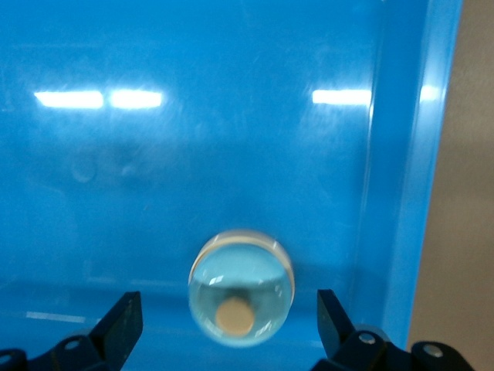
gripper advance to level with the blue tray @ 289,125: 1.8 centimeters
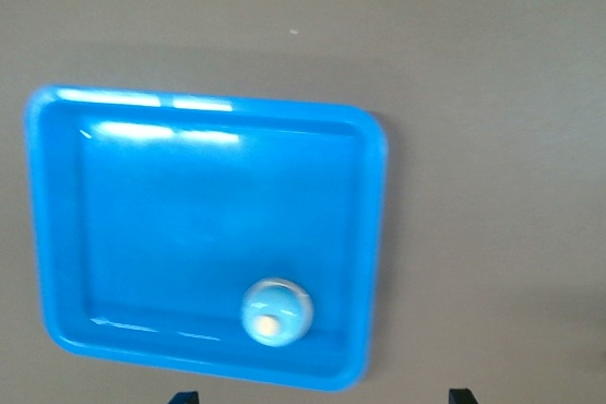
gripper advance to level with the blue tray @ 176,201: 26.0 centimeters
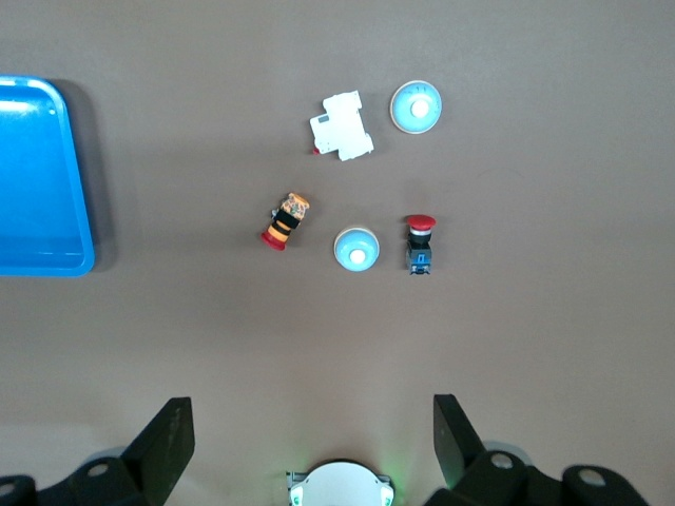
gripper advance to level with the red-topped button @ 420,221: 39.4 centimeters
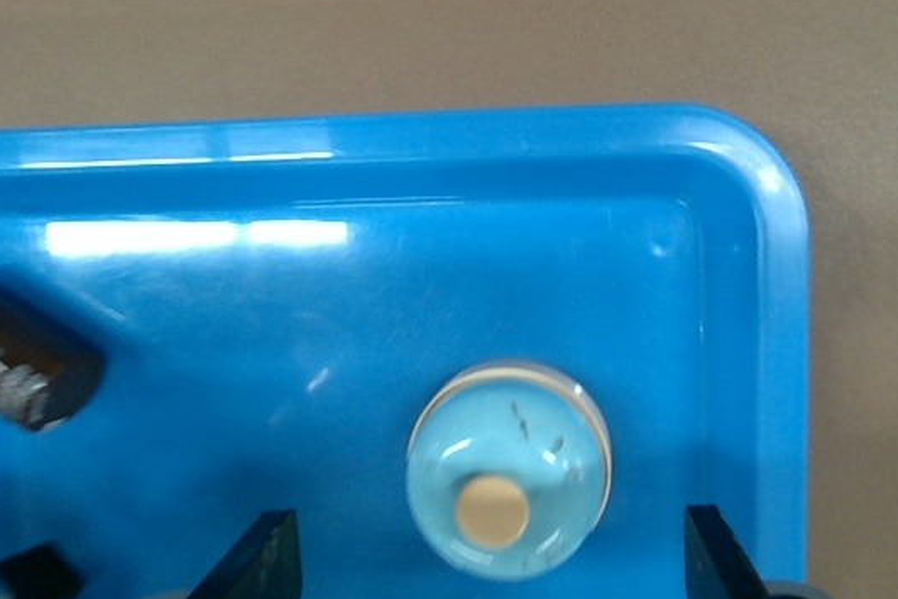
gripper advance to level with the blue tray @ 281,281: 6.3 centimeters
